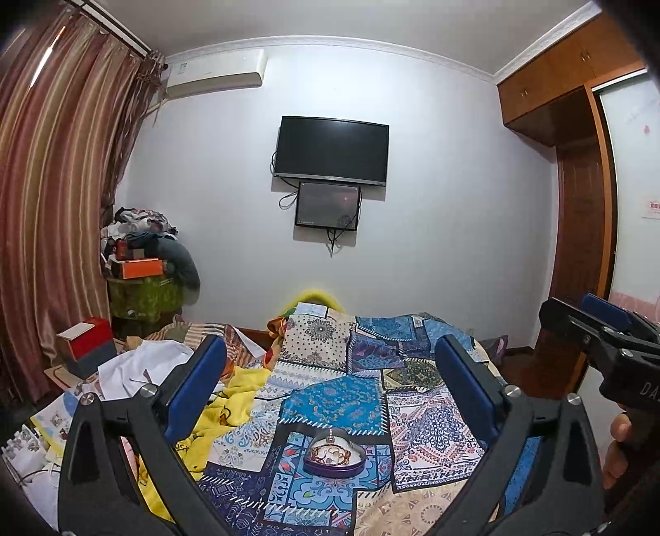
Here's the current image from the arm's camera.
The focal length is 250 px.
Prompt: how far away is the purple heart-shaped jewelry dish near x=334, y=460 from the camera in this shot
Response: 1.1 ft

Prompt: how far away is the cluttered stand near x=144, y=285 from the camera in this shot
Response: 4.0 ft

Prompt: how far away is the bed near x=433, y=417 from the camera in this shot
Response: 1.3 ft

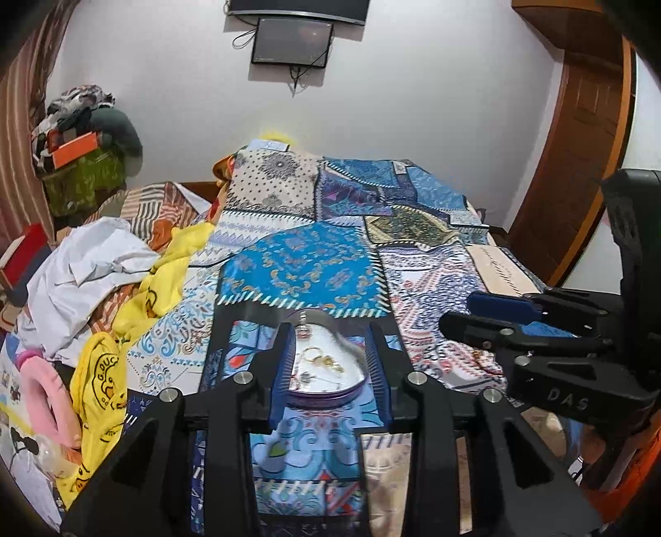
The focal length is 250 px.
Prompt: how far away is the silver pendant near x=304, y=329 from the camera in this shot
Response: 0.8 ft

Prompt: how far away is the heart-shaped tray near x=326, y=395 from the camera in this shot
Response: 0.6 ft

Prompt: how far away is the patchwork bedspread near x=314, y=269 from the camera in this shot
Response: 1.2 ft

